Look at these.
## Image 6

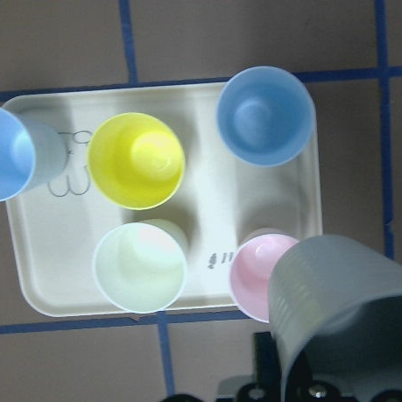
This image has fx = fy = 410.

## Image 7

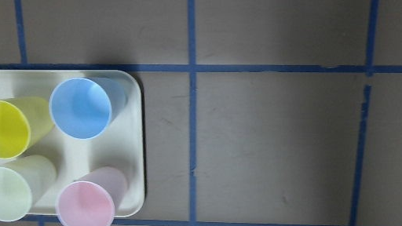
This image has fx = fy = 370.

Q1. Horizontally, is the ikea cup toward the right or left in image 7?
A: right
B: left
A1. B

